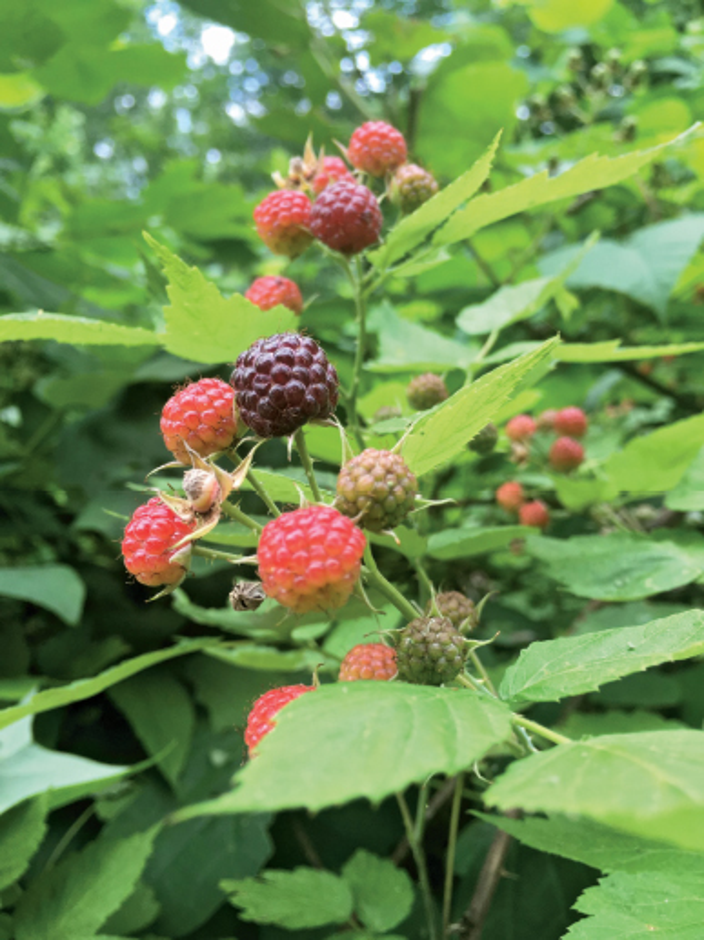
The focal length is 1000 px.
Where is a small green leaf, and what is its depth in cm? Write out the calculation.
Position in the image: (291, 899)
Edges: (221, 886), (352, 900)
Span in the image = √((352 - 221)² + (900 - 886)²) = 132 px
Actual span ≈ 2.5 cm
Distance = focal length · actual span / span in the image = 1000 · 2.5 / 132 = 18.9 cm
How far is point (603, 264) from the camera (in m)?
0.266
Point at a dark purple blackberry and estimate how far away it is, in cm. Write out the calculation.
Position in the image: (284, 384)
Edges: (239, 410), (326, 360)
Span in the image = √((326 - 239)² + (410 - 360)²) = 100 px
Actual span ≈ 1.4 cm
Distance = focal length · actual span / span in the image = 1000 · 1.4 / 100 = 14.0 cm
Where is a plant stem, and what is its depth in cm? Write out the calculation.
Position in the image: (452, 851)
Edges: (442, 935), (459, 773)
Span in the image = √((459 - 442)² + (935 - 773)²) = 163 px
Actual span ≈ 3.1 cm
Distance = focal length · actual span / span in the image = 1000 · 3.1 / 163 = 19.0 cm
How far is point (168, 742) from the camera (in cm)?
23.8
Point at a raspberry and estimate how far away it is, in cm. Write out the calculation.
Position in the image: (310, 559)
Edges: (270, 597), (350, 520)
Span in the image = √((350 - 270)² + (597 - 520)²) = 111 px
Actual span ≈ 1.4 cm
Distance = focal length · actual span / span in the image = 1000 · 1.4 / 111 = 12.6 cm
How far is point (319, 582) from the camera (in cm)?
12.4
